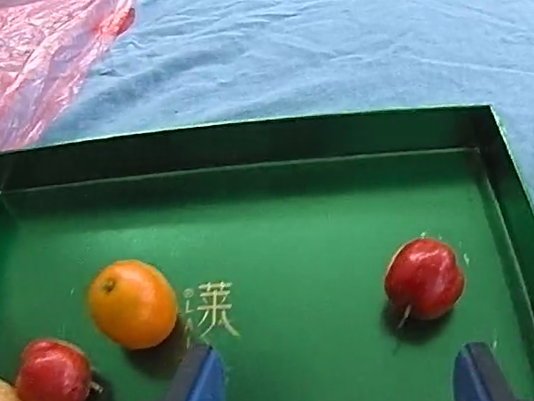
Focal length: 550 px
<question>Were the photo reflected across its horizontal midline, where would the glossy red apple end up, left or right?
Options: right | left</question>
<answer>right</answer>
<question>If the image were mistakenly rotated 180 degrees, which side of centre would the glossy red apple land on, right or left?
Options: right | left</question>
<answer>left</answer>
